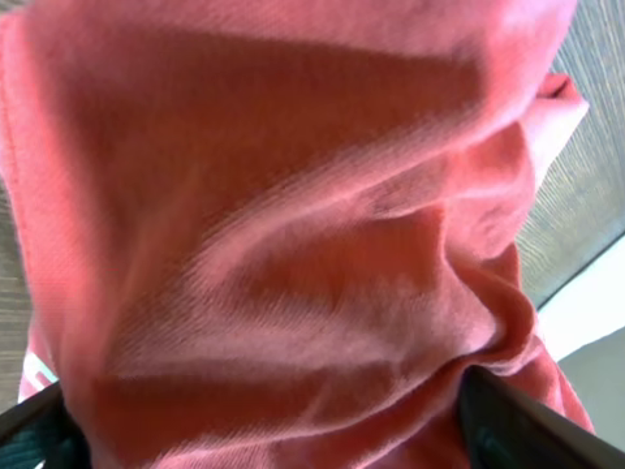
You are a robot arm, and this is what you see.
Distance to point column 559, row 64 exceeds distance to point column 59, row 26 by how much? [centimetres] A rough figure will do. 11
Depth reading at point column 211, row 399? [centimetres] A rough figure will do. 7
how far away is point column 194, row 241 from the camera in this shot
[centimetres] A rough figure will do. 7
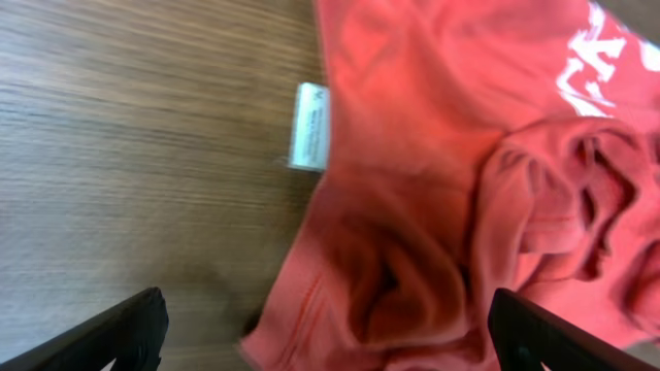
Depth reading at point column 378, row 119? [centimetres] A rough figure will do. 14
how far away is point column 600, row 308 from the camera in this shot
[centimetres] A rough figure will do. 22
